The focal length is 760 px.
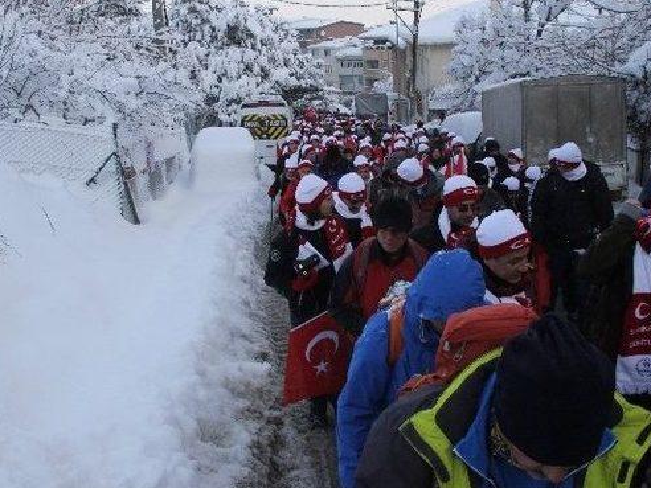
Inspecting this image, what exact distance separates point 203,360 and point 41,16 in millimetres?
8818

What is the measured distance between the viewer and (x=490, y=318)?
2.07 meters

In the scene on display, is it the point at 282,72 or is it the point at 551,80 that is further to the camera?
the point at 282,72

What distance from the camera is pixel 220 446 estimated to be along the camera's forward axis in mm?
4984

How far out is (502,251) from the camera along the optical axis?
3648 millimetres

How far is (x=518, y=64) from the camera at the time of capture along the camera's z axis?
27287 millimetres

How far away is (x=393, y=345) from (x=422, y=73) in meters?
68.5

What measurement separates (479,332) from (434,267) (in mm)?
566

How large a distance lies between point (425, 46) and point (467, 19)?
32672 millimetres

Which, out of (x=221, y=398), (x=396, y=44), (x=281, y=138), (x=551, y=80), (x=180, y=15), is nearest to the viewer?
(x=221, y=398)

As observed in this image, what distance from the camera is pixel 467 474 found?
1.74m

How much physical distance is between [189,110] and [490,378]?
62.4 ft

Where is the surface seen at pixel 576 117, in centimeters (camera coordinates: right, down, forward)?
(509, -258, 1538)

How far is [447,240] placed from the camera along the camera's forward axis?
5.12 m

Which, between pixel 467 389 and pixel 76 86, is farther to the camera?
pixel 76 86

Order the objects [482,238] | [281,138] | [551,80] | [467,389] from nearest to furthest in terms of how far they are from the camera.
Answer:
1. [467,389]
2. [482,238]
3. [551,80]
4. [281,138]

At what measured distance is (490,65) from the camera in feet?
102

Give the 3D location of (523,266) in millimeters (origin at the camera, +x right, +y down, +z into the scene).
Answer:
(968, 110, 3718)

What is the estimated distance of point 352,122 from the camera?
107ft

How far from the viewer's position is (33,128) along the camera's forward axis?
36.9 ft

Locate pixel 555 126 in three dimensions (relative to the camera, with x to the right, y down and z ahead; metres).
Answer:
(4.69, -2.41, 15.48)

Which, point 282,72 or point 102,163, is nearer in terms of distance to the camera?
point 102,163

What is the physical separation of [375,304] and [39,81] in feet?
34.2
